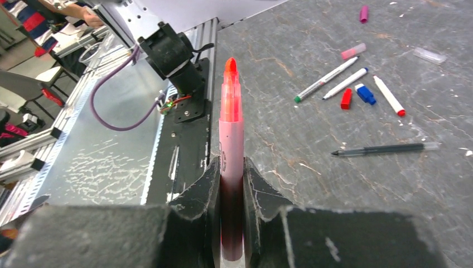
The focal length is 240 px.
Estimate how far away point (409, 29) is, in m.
0.401
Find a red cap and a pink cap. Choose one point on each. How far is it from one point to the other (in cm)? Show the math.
Red cap: pixel (345, 103), depth ≈ 35.6 cm
Pink cap: pixel (355, 50), depth ≈ 41.5 cm
Gap across the image ≈ 10.9 cm
Depth gap = 41.5 − 35.6 = 5.9 cm
Total distance = √(gap across the image² + depth gap²) = √(10.9² + 5.9²) = 12.4 cm
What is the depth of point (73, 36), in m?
1.185
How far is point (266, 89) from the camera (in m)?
0.459
